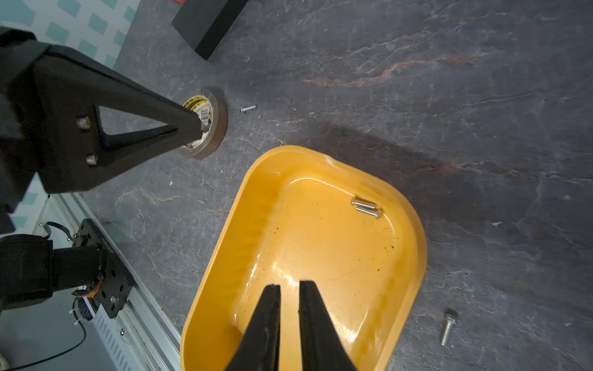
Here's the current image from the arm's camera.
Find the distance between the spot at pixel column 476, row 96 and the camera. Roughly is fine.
20 centimeters or so.

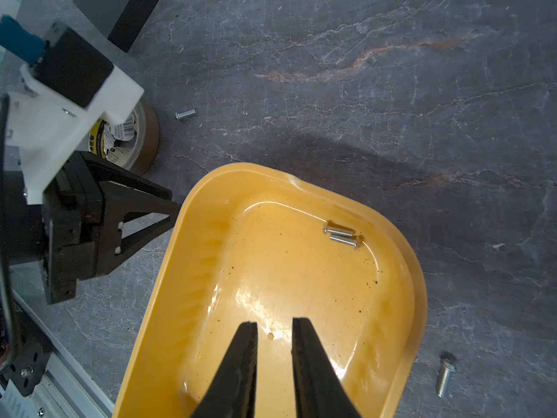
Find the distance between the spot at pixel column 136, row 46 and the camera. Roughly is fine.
30 centimeters or so.

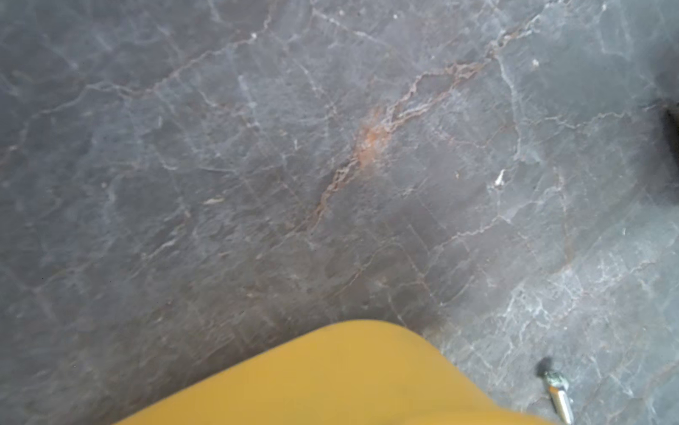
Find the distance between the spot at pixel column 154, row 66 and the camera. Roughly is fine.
9 centimeters or so.

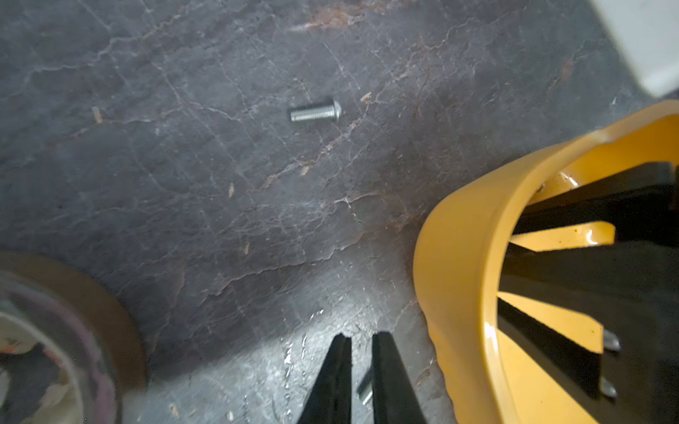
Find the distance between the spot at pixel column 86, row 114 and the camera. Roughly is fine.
11 centimeters or so.

